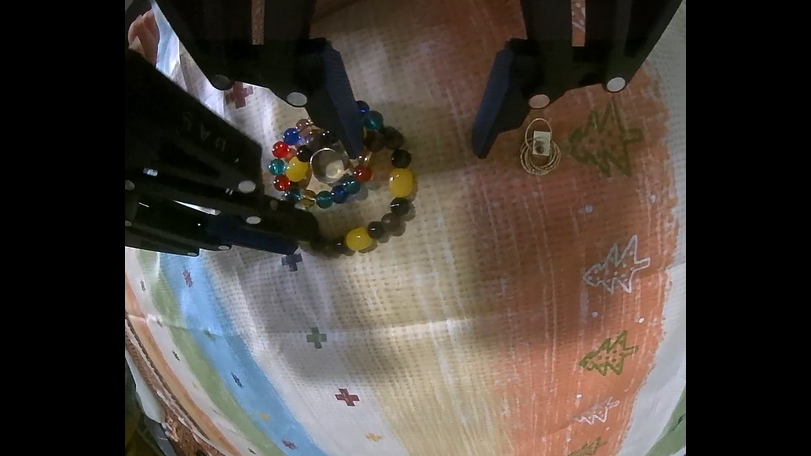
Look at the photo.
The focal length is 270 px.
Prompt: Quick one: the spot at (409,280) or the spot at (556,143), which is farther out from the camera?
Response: spot at (409,280)

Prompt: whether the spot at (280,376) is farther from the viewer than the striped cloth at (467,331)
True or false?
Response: true

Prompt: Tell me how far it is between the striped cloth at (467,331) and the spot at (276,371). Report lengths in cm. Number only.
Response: 16.5

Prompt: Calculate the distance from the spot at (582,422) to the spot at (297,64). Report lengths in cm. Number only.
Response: 27.8

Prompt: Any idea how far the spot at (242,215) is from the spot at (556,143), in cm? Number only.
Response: 14.1

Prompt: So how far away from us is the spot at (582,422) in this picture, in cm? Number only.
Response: 14.0

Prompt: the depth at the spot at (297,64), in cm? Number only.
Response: 6.1

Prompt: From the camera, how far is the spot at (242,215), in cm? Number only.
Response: 9.9

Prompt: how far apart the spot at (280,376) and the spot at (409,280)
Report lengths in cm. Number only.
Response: 15.4

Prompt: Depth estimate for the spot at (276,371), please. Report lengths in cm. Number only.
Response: 18.8

